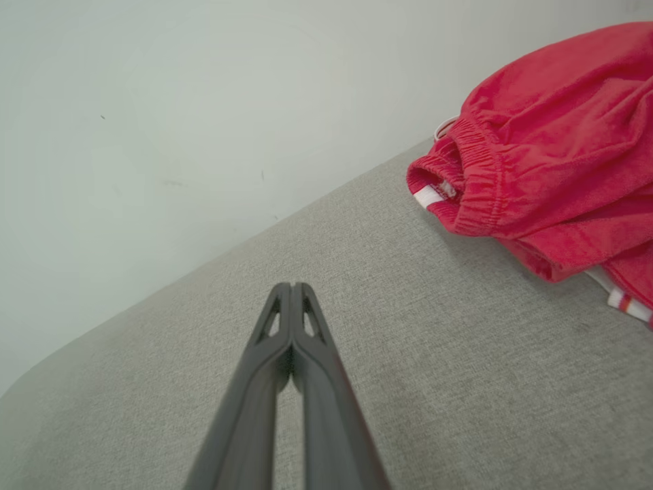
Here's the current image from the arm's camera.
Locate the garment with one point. (582, 171)
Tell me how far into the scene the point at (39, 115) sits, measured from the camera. 49.4 cm
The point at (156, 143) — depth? 54.1 cm
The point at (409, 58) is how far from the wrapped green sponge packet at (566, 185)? wrapped green sponge packet not found
